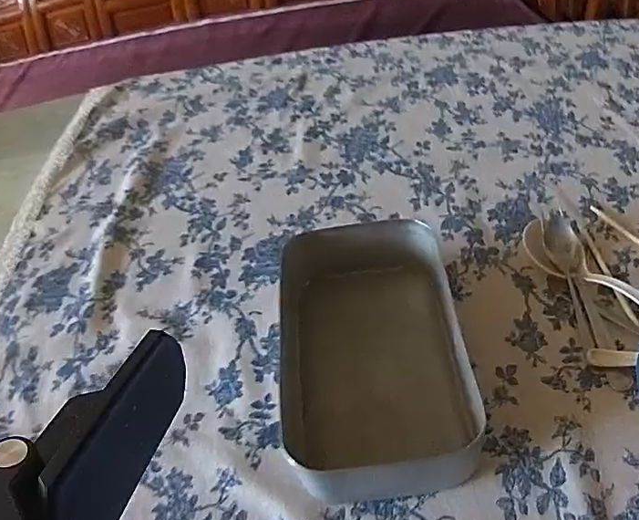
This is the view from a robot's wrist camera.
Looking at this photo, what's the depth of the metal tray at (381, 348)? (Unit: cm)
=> 42.9 cm
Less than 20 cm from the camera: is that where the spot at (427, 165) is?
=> no
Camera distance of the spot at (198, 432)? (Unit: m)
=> 0.397 m
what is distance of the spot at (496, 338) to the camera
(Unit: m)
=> 0.418 m
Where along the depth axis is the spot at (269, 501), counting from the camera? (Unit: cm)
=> 35.3 cm
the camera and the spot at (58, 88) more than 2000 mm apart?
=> no
